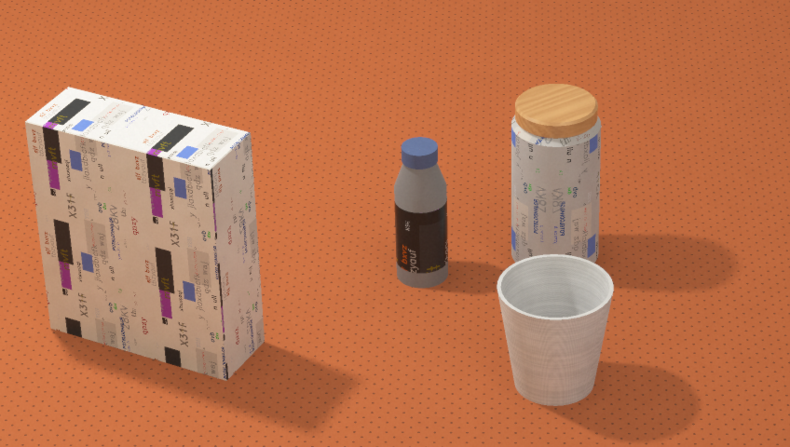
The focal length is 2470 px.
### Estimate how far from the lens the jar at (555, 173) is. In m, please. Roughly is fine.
2.0

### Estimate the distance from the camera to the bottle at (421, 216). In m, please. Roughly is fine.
2.0

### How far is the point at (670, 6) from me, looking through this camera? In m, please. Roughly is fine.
2.5

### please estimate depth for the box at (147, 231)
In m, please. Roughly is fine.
1.9

